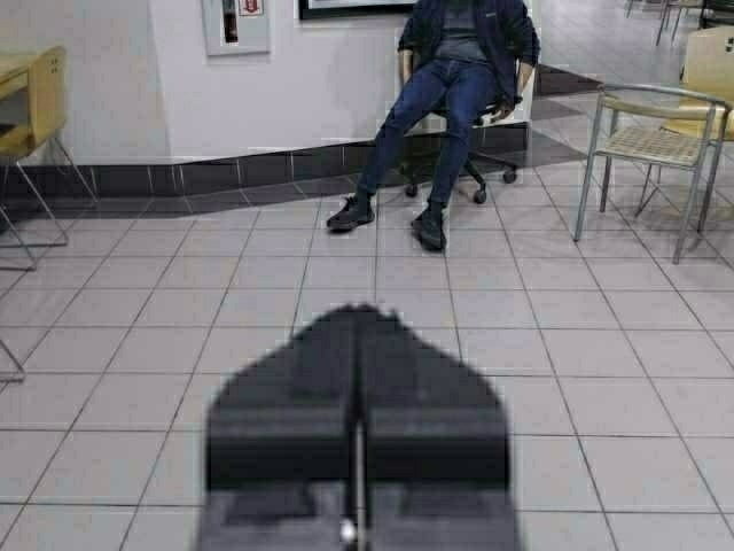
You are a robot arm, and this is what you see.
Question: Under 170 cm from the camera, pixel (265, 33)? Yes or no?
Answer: no

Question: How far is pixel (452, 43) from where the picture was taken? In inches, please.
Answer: approx. 125.7 in

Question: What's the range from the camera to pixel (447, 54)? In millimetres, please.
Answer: approx. 3197 mm

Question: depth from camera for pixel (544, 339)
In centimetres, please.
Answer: approx. 239.3 cm

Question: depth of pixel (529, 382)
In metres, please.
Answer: approx. 2.196 m

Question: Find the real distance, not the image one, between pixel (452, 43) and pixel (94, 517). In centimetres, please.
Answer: approx. 234.6 cm

